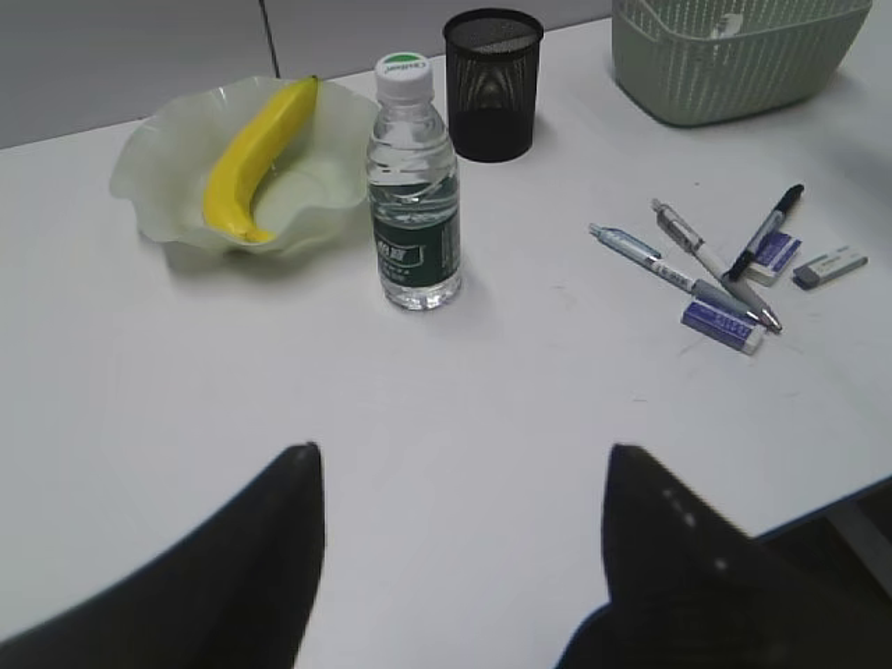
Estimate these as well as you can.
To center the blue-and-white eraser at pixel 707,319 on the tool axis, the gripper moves 6.6 inches right and 3.7 inches down.
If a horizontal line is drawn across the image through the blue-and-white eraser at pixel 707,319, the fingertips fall below it.
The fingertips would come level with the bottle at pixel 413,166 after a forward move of 12.0 inches.
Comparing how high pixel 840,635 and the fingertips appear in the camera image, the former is lower.
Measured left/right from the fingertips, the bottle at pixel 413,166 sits 0.9 inches left.
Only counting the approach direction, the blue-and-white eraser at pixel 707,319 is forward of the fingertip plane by 12.8 inches.
